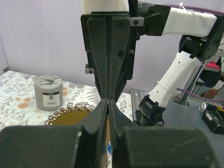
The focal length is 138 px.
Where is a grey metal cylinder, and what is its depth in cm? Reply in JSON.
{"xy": [48, 92], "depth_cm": 51.9}
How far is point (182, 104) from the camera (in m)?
0.783
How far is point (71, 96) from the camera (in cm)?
67.6
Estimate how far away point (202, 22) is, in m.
0.341
